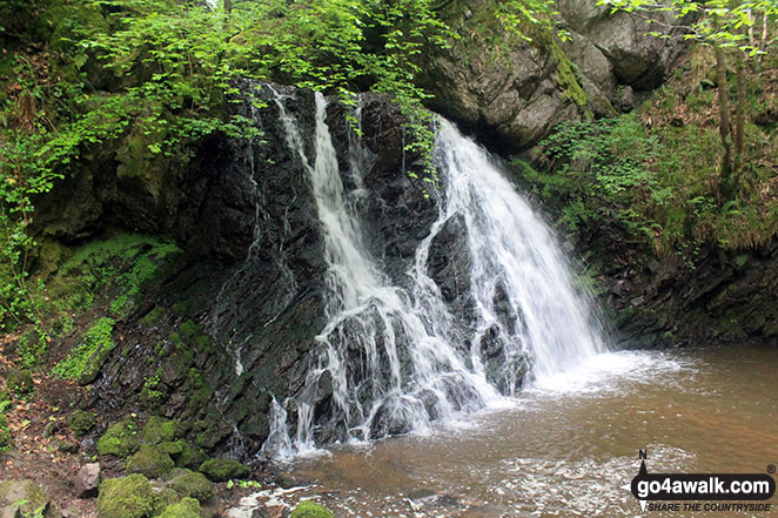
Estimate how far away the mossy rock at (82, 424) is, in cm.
470.7
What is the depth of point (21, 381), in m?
4.727
